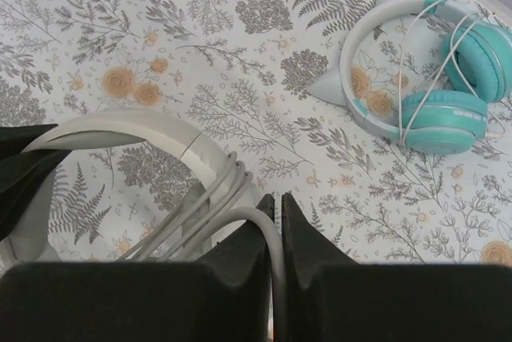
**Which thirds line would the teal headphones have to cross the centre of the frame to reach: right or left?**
left

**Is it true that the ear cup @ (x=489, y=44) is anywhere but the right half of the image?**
no

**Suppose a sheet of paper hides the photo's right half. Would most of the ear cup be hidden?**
yes

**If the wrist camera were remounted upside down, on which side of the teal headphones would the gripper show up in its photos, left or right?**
right

